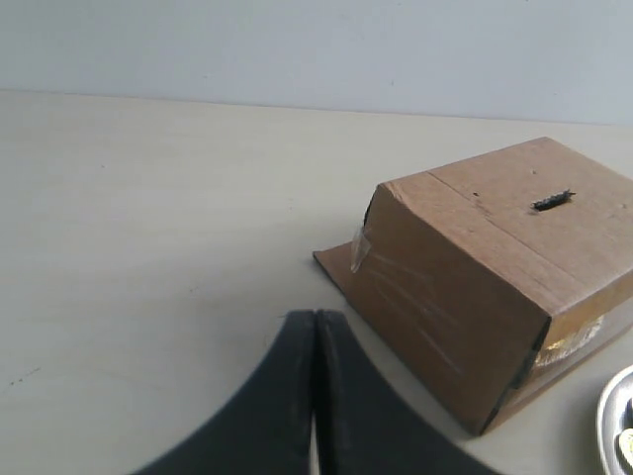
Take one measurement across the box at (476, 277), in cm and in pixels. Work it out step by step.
True span ≈ 21.6 cm
Endpoints: (390, 346), (612, 171)
Span in pixels = √((612 - 390)² + (346 - 171)²) = 283 px
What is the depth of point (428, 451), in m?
0.063
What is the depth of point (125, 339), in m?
0.330
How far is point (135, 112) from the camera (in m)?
0.623
